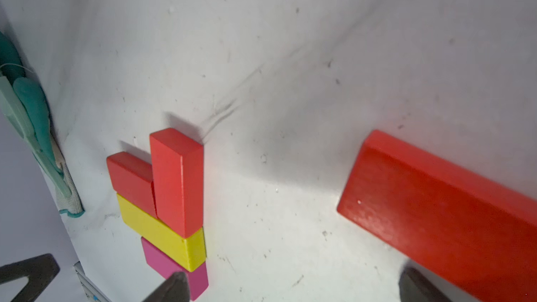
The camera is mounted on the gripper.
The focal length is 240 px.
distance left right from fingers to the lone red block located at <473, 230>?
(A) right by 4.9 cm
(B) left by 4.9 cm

(A) right by 4.9 cm

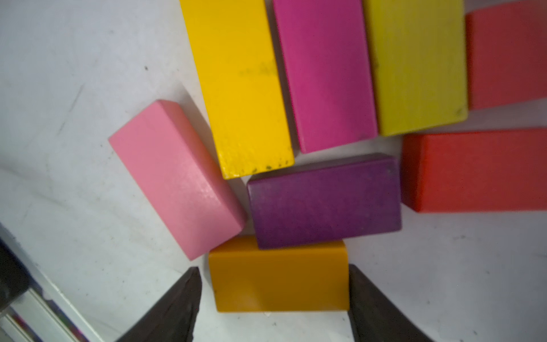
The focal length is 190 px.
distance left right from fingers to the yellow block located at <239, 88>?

left by 1.2 cm

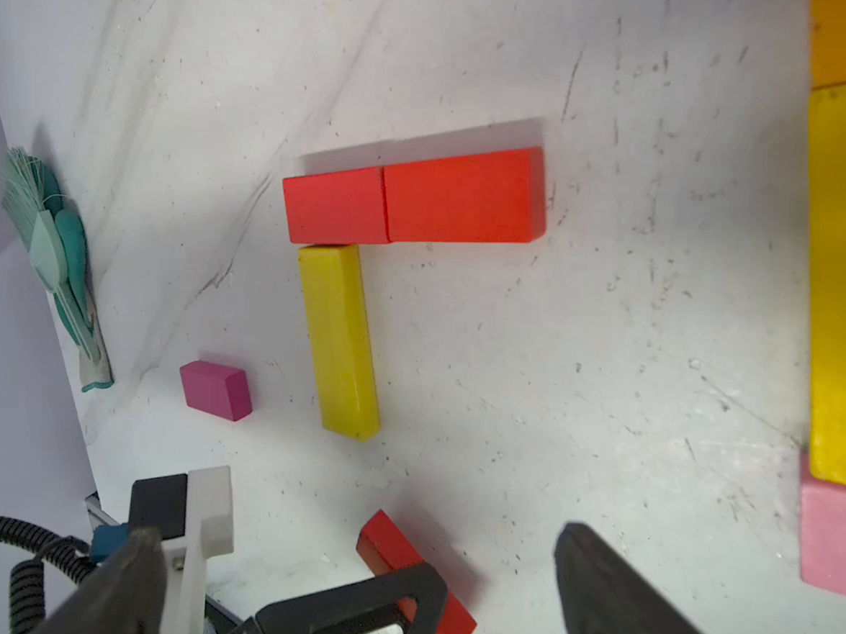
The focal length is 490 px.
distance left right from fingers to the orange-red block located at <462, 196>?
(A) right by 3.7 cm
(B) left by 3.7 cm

(A) right by 3.7 cm

